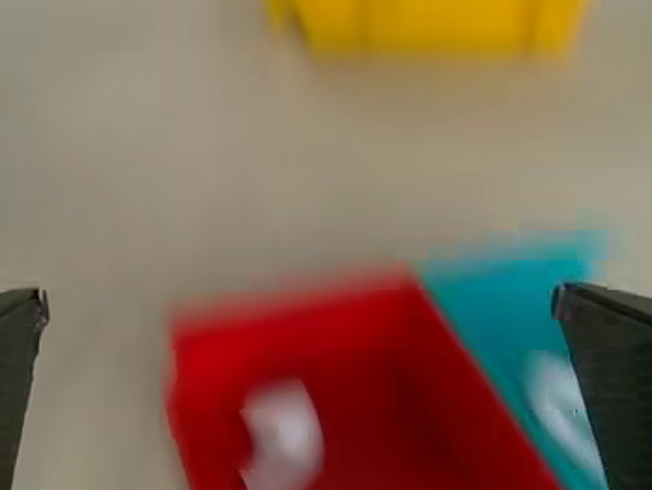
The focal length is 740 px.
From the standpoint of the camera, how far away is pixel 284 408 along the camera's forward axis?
221mm

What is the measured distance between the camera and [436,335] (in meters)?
0.22

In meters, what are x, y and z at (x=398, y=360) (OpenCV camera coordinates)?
(0.023, 0.037, 0.240)

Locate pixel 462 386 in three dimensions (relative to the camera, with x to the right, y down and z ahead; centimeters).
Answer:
(3.9, 4.0, 21.2)

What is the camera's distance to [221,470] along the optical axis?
0.21m

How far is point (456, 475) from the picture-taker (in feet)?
0.71

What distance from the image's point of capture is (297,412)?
22.1 centimetres

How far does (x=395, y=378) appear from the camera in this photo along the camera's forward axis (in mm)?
241

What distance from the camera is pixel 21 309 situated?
0.09 meters

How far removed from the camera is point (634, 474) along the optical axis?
0.279 ft

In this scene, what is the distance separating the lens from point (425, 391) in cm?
23.0
